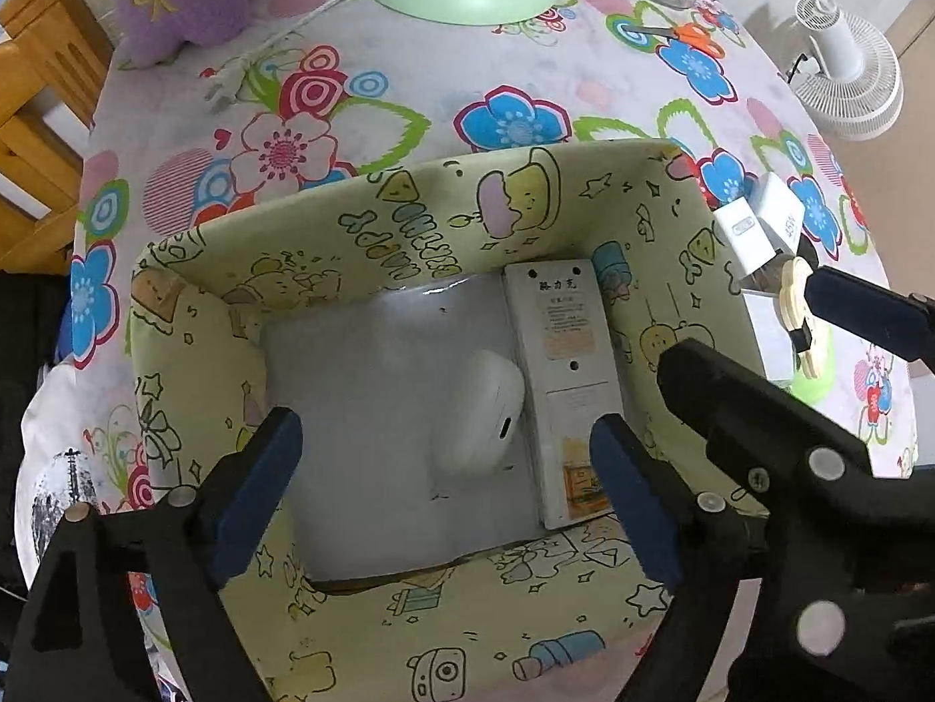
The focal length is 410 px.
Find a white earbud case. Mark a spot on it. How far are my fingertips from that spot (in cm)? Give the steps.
Where the fingertips would meet: pixel (442, 408), depth ≈ 13.1 cm
White earbud case: pixel (486, 414), depth ≈ 16.8 cm
Forward = object depth - fingertip depth = 16.8 - 13.1 = 3.7 cm
Right of the fingertips ≈ 1.9 cm
Down from the fingertips ≈ 1.3 cm
Total distance = sqrt(forward^2 + right^2 + down^2) = sqrt(3.7^2 + 1.9^2 + 1.3^2) = 4.4 cm
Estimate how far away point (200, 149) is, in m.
0.227
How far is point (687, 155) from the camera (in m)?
0.246
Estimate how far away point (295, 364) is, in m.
0.184
